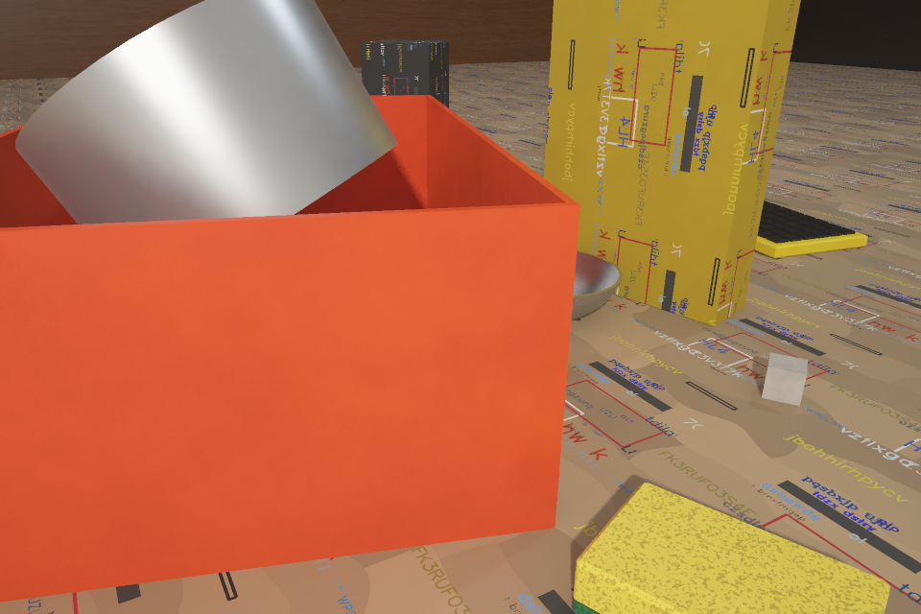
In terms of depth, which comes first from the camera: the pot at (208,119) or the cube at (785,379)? The pot.
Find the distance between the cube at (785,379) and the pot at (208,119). Roughly 389 millimetres.
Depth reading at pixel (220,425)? Roughly 297 millimetres.
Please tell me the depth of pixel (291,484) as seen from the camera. Roughly 316 millimetres.
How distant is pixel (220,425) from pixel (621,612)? Roughly 186 millimetres.
